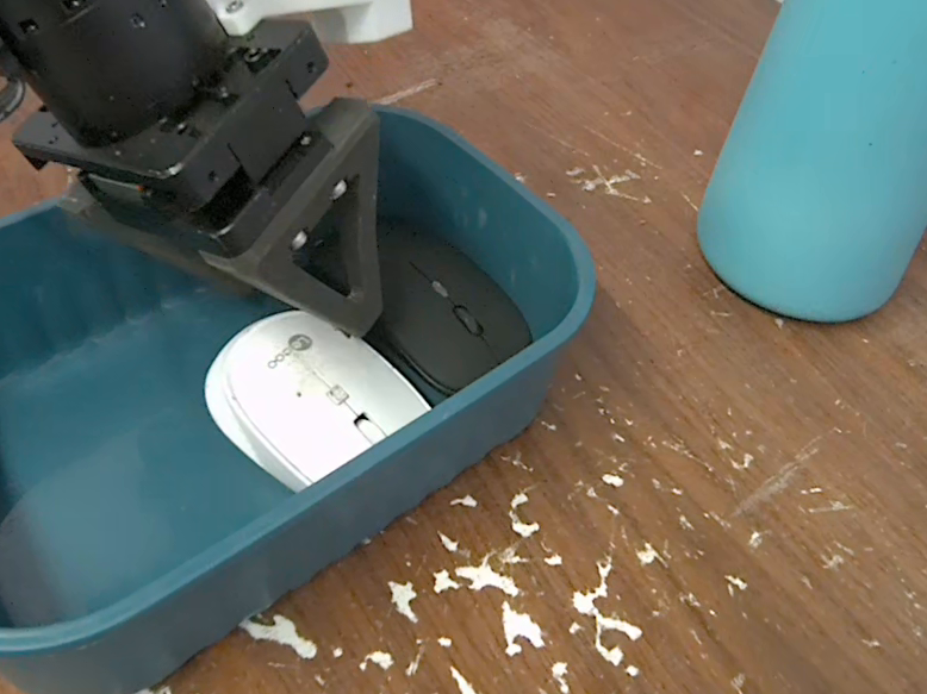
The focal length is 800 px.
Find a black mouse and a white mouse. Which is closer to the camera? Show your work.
Black mouse: at (455, 327), depth ≈ 32.4 cm
White mouse: at (304, 396), depth ≈ 28.7 cm
Compare the depths: 28.7 < 32.4
Answer: white mouse
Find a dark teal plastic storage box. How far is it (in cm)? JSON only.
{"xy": [74, 536], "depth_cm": 27.7}
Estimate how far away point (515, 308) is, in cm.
33.5
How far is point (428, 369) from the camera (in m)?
0.31
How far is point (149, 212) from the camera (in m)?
0.24
